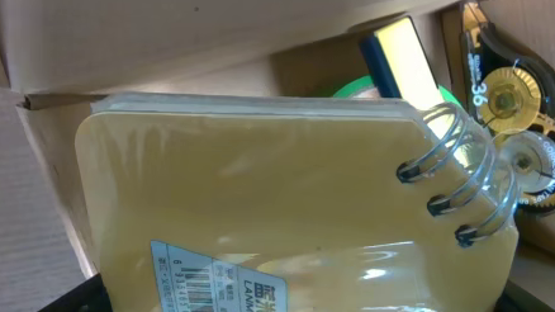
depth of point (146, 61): 119 mm
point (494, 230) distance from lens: 76 mm
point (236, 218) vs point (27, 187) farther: point (27, 187)
